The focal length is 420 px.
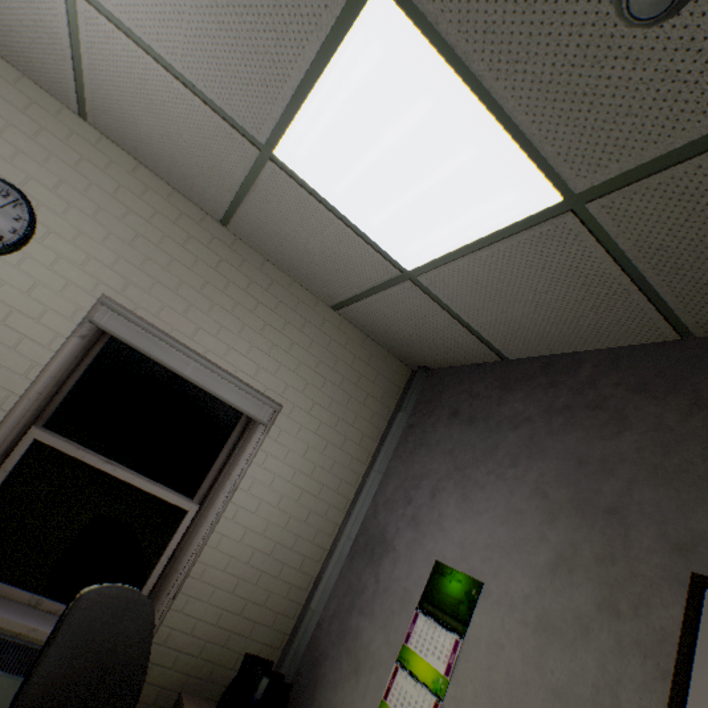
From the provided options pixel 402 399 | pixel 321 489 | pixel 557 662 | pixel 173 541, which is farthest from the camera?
pixel 402 399

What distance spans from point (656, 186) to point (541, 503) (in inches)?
54.8

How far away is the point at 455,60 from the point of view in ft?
4.56

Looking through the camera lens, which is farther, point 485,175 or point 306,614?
point 306,614

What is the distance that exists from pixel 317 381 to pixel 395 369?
74cm

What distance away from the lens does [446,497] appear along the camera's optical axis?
8.26 feet

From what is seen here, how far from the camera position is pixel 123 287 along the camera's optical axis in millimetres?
2624

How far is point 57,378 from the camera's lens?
2.42 m

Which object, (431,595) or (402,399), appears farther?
(402,399)

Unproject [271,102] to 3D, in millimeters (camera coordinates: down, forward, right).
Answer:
(-1082, 1840, -361)

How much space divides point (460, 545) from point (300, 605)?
1416 millimetres

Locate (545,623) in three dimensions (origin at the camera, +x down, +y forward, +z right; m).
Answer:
(1.08, 1.71, 0.77)

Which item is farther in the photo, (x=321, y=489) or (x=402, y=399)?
(x=402, y=399)

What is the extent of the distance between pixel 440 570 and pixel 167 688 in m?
1.84

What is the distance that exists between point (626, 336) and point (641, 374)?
0.20 meters

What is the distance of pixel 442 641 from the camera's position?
1.99 metres

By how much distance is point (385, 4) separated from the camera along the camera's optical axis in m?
1.32

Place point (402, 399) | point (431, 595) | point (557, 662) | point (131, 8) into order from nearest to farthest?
1. point (557, 662)
2. point (131, 8)
3. point (431, 595)
4. point (402, 399)

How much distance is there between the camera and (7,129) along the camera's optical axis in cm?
241

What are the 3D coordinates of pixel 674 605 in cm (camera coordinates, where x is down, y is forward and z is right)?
(84, 145, 107)

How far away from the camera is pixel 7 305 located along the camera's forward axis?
2.32 m

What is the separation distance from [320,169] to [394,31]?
751mm

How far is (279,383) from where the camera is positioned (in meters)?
3.07
